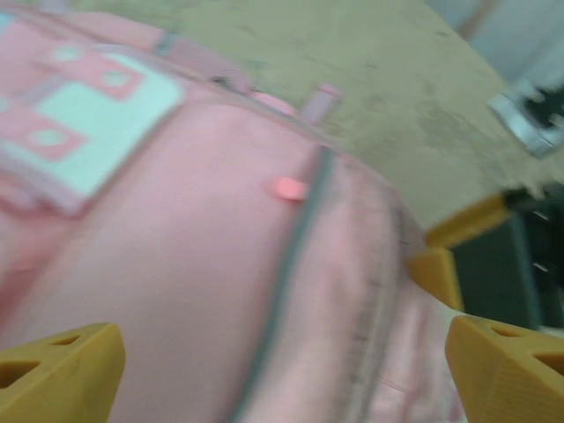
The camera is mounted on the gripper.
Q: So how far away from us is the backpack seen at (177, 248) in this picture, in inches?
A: 6.7 inches.
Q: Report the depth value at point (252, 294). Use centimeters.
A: 17.0 centimeters.
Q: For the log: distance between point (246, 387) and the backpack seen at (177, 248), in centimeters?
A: 7.2 centimeters.
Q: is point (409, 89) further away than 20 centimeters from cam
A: Yes.
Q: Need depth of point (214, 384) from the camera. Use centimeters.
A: 14.8 centimeters.
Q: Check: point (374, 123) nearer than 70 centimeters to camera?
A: Yes.
